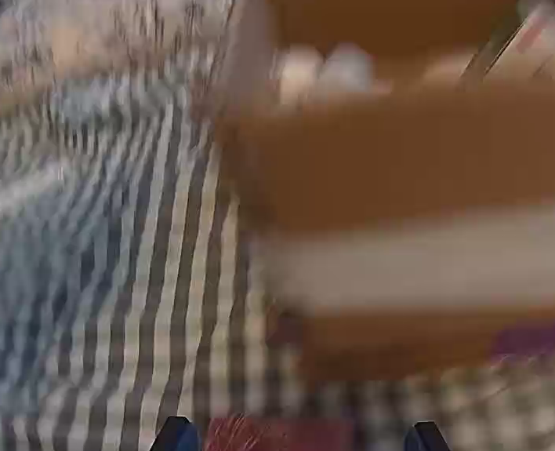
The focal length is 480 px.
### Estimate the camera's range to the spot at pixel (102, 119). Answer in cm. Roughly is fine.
46 centimeters.

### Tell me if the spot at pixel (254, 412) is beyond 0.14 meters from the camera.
Yes.

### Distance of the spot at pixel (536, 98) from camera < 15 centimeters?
Yes.

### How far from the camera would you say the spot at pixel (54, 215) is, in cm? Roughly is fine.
38 centimeters.

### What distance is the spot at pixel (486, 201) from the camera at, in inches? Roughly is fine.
5 inches.

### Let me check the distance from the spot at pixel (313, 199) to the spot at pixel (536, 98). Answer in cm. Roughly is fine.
7 centimeters.

